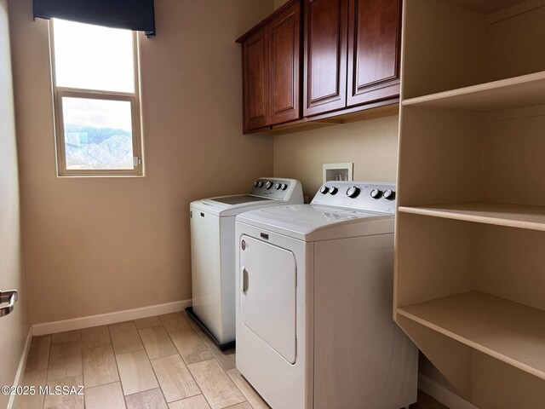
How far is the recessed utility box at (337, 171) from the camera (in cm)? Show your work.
Edge pixels: (322, 172), (353, 171)
Actual size ≈ 20.8 cm
Size in pixels = √((353 - 322)² + (172 - 171)²) = 31 px
Focal length ≈ 360 px
Depth = focal length × actual size / size in pixels = 360 × 20.8 / 31 = 241.5 cm
